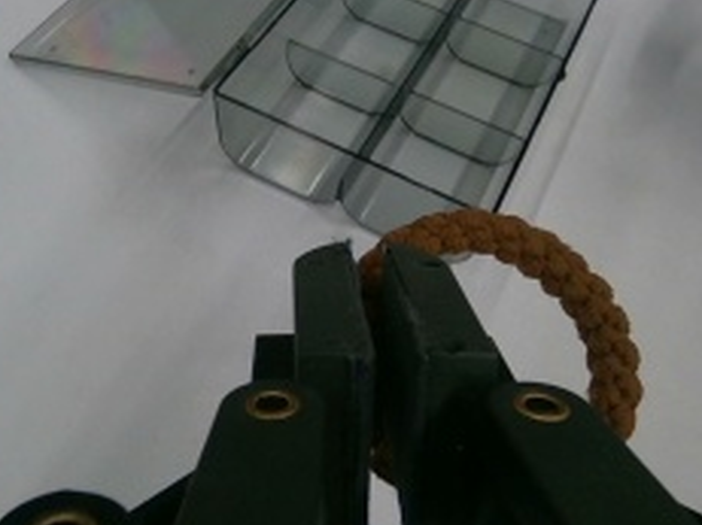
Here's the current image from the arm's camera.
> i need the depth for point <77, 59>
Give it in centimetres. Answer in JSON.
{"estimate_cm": 32.4}
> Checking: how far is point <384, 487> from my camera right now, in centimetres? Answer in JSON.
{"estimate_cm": 24.3}
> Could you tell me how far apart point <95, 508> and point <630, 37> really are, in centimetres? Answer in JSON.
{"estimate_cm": 39.2}
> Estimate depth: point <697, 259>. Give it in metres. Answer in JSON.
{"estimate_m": 0.307}
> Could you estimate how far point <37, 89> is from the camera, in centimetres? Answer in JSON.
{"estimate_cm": 31.3}
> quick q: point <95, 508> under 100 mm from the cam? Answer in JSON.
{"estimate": true}
